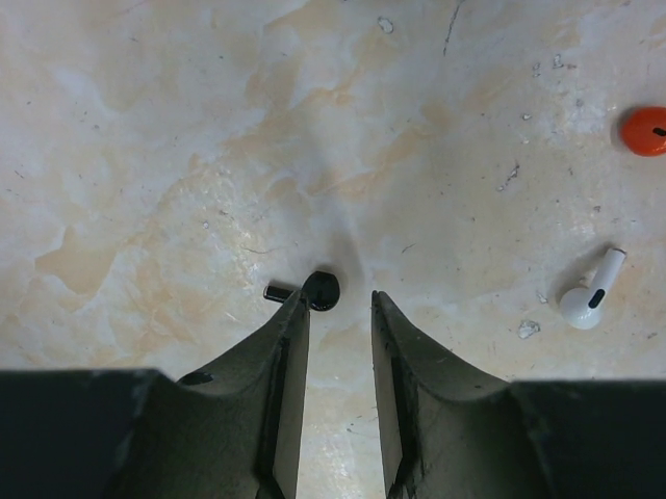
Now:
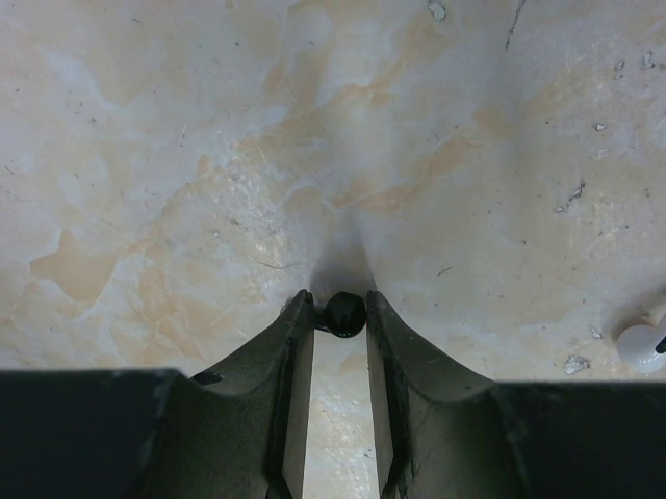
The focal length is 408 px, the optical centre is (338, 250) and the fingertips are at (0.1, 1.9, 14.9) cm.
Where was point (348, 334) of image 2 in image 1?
[324, 308]
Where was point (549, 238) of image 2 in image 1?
[494, 214]
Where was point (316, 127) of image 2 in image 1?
[291, 125]
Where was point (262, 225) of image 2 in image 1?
[247, 214]
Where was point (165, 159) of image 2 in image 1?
[160, 158]
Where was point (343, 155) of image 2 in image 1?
[315, 149]
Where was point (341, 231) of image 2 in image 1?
[316, 216]
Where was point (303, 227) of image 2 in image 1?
[282, 214]
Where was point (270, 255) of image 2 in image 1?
[254, 241]
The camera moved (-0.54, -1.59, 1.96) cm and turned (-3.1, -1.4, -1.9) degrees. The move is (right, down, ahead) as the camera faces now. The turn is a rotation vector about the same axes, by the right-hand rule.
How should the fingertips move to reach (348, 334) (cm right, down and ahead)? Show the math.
In image 1: (324, 308)
Lens distortion: small
Corrected for the turn = (324, 308) rotated by (3.1, 1.4, 1.9) degrees = (332, 285)
Shift in y = 285 - 334 = -49 px
Pixels from centre = 285 - 250 = 35 px
Depth = (focal length × move down - pixels from centre × move ahead) / shift = (408 × (-1.59) - 35 × 1.96) / (-49) = (-648.72 - 68.6) / (-49) = -717.32 / (-49) = 14.6 cm
Right of the camera = (x - centre x) × depth / focal length = (348 - 338) × 14.6 / 408 = 0.4 cm
Down from the camera = (y - centre y) × depth / focal length = (334 - 250) × 14.6 / 408 = 3.0 cm
Offset = (right, down, depth) - fingertips = (0.4, 3.0, 14.6) - (0.1, 1.9, 14.9) = (0.3, 1.1, -0.3) cm
Between the fingers? yes
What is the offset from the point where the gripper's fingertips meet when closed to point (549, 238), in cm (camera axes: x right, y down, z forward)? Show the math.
In image 1: (494, 214)
Lens distortion: small
Corrected for the turn = (494, 214) rotated by (3.1, 1.4, 1.9) degrees = (508, 197)
Shift in x = 508 - 549 = -41 px
Pixels from centre = 508 - 338 = 170 px
Depth = (focal length × move right - pixels from centre × move ahead) / shift = (408 × (-0.54) - 170 × 1.96) / (-41) = (-220.32 - 333.2) / (-41) = -553.52 / (-41) = 13.5 cm
Right of the camera = (x - centre x) × depth / focal length = (549 - 338) × 13.5 / 408 = 7.0 cm
Down from the camera = (y - centre y) × depth / focal length = (238 - 250) × 13.5 / 408 = -0.4 cm
Offset = (right, down, depth) - fingertips = (7.0, -0.4, 13.5) - (0.1, 1.9, 14.9) = (6.9, -2.3, -1.4) cm
Between the fingers? no
